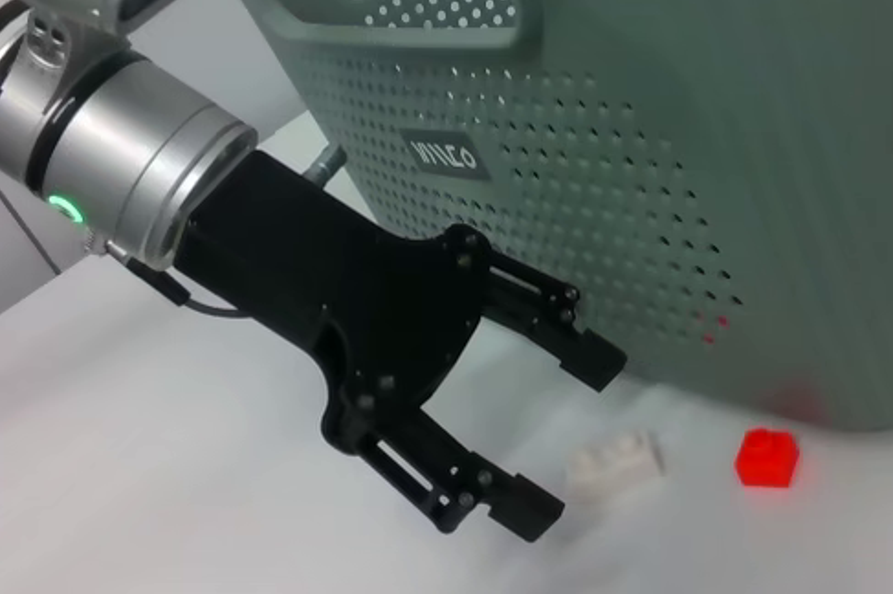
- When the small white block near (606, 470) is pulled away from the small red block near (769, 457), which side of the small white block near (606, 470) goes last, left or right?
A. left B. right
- B
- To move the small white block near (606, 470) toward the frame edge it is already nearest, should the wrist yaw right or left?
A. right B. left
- B
